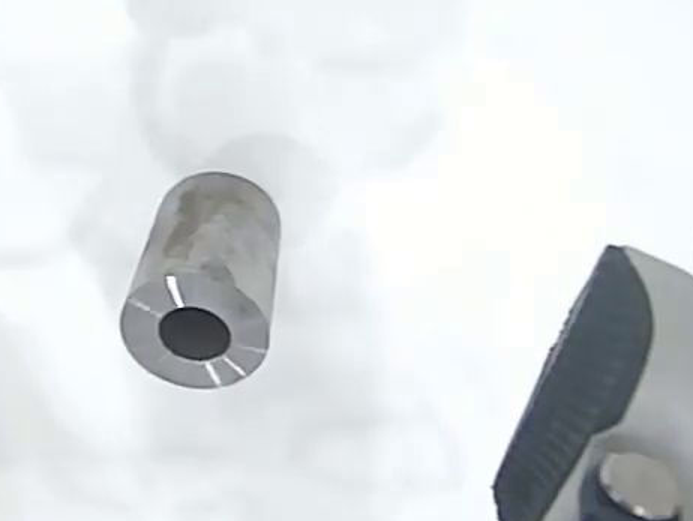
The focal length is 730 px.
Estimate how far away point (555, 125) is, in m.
0.191
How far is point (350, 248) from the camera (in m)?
0.220
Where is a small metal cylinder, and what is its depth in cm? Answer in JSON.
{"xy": [200, 301], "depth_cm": 17.3}
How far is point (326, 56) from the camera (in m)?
0.186
